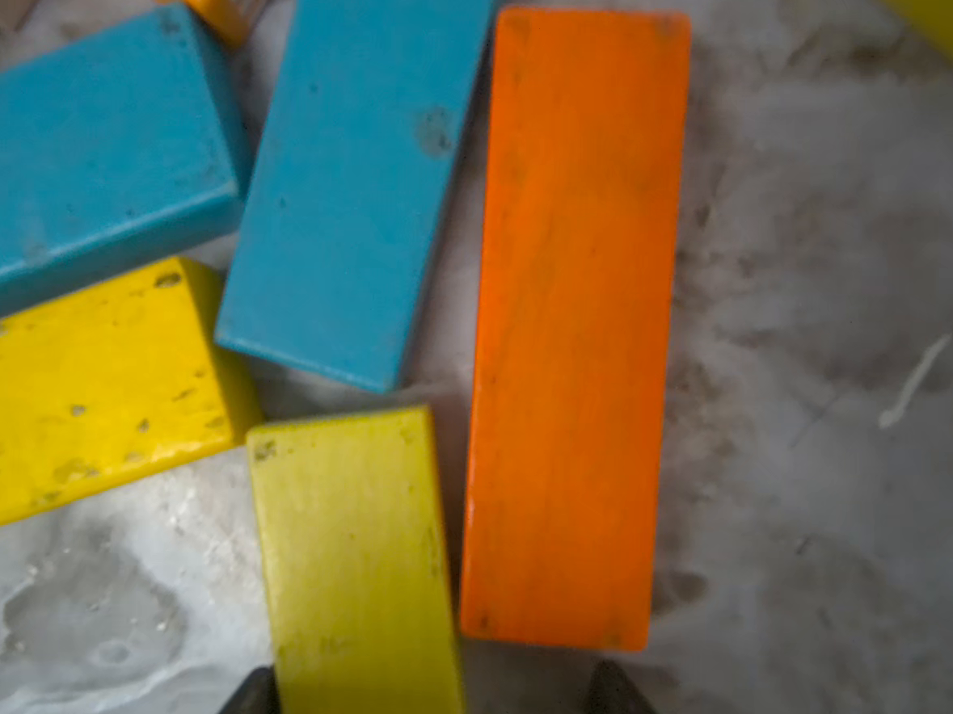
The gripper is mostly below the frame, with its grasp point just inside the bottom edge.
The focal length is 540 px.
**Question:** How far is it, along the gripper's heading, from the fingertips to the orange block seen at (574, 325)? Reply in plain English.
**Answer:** In the gripper's forward direction, the gap from the tips to the orange block seen at (574, 325) measures 1.5 cm.

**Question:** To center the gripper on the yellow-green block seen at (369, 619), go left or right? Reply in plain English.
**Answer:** Relative to my fingers, the yellow-green block seen at (369, 619) is on my left.

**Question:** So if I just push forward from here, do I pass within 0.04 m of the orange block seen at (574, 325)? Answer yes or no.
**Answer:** No

